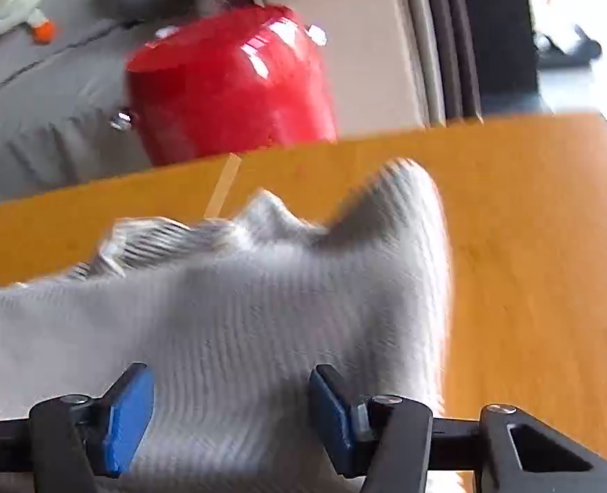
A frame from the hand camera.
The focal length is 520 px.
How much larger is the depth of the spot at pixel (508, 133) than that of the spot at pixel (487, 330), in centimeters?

10.6 centimetres

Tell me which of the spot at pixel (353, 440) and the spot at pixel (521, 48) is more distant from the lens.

The spot at pixel (521, 48)

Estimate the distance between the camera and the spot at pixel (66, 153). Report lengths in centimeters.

96.5 centimetres

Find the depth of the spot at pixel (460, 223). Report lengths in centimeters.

25.2 centimetres

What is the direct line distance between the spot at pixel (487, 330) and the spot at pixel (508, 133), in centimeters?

15.8 centimetres

